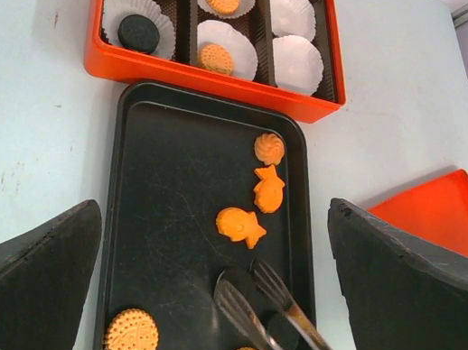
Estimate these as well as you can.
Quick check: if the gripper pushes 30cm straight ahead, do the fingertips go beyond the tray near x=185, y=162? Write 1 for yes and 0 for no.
1
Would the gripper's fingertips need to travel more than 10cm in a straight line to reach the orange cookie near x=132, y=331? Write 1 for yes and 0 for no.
1
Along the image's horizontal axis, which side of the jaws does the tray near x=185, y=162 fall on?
left
